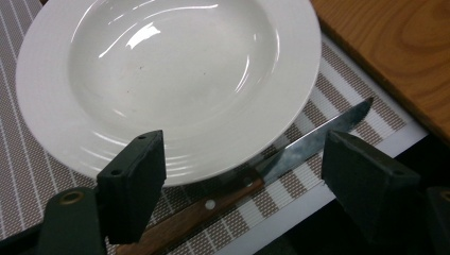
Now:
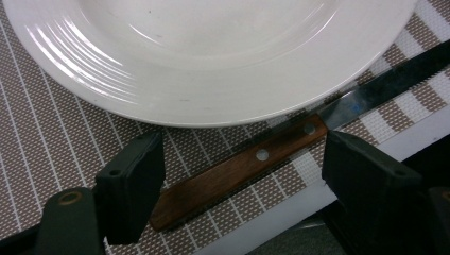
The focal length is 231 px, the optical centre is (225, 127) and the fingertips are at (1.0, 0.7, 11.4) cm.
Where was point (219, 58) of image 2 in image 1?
[179, 130]
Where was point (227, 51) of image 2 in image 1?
[186, 123]
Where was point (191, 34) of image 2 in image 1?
[159, 109]
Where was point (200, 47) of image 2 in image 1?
[165, 120]
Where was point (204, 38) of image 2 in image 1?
[168, 112]
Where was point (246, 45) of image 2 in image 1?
[201, 117]
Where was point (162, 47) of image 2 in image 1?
[136, 121]
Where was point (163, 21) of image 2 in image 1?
[138, 99]
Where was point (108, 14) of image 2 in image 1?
[96, 97]
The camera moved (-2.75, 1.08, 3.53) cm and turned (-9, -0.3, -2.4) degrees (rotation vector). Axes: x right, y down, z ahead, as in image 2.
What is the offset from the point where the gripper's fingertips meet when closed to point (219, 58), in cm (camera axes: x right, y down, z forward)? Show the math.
Match in image 1: (179, 130)
Lens distortion: small
Corrected for the turn = (179, 130) rotated by (9, 0.3, 2.4) degrees = (180, 92)
Disparity in x = 180 - 219 = -39 px
Pixels from centre = 180 - 225 = -45 px
Depth = (focal length × move right - pixels from centre × move ahead) / disparity = (231 × (-2.75) - (-45) × 3.53) / (-39) = (-635.25 - (-158.85)) / (-39) = -476.4 / (-39) = 12.2 cm
Right of the camera = (x - centre x) × depth / focal length = (219 - 225) × 12.2 / 231 = -0.3 cm
Down from the camera = (y - centre y) × depth / focal length = (58 - 127) × 12.2 / 231 = -3.6 cm
Offset = (right, down, depth) - fingertips = (-0.3, -3.6, 12.2) - (1.0, 0.7, 11.4) = (-1.3, -4.3, 0.8) cm
Between the fingers? no
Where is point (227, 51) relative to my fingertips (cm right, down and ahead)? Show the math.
Match in image 1: (186, 123)
Lens distortion: small
Corrected for the turn = (186, 123) rotated by (9, 0.3, 2.4) degrees = (188, 85)
Disparity in x = 188 - 227 = -39 px
Pixels from centre = 188 - 225 = -37 px
Depth = (focal length × move right - pixels from centre × move ahead) / disparity = (231 × (-2.75) - (-37) × 3.53) / (-39) = (-635.25 - (-130.61)) / (-39) = -504.64 / (-39) = 12.9 cm
Right of the camera = (x - centre x) × depth / focal length = (227 - 225) × 12.9 / 231 = 0.1 cm
Down from the camera = (y - centre y) × depth / focal length = (51 - 127) × 12.9 / 231 = -4.2 cm
Offset = (right, down, depth) - fingertips = (0.1, -4.2, 12.9) - (1.0, 0.7, 11.4) = (-0.9, -4.9, 1.5) cm
Between the fingers? no
